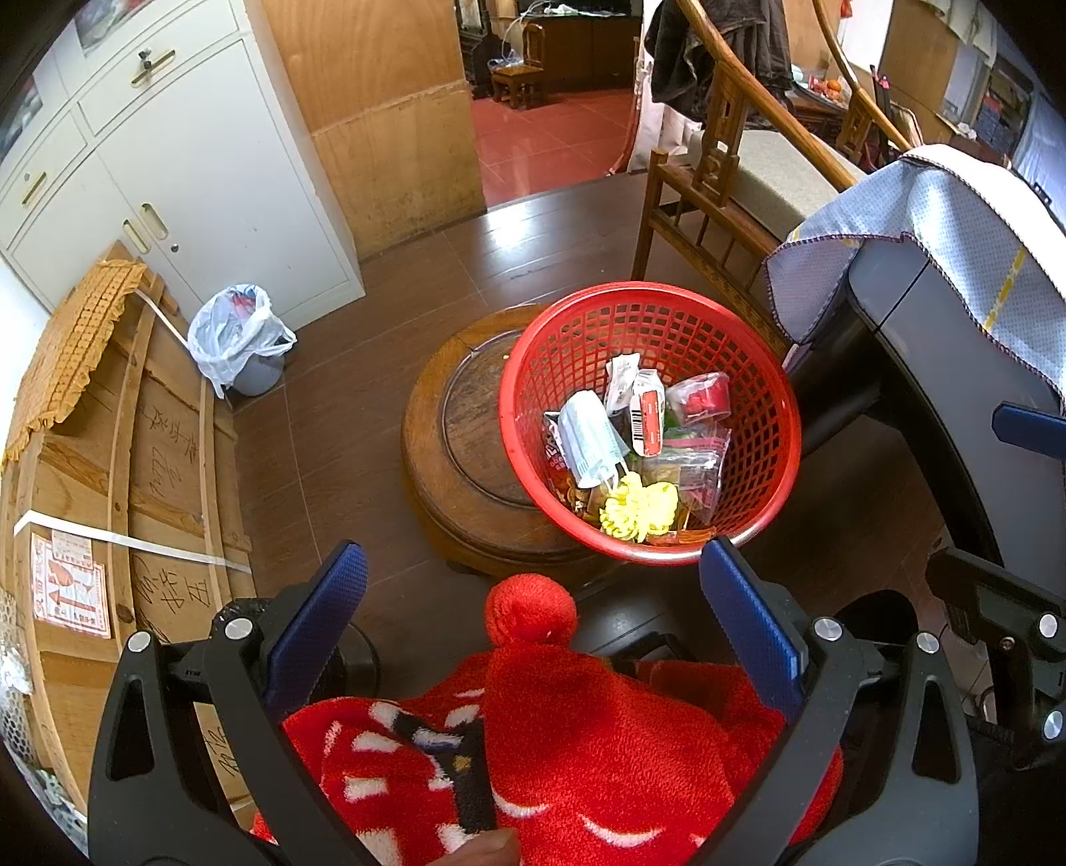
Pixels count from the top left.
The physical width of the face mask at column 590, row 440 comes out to 4.2 cm.
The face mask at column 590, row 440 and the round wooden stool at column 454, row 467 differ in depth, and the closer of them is the face mask.
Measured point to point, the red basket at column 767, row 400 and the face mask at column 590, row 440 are 13.5 cm apart.
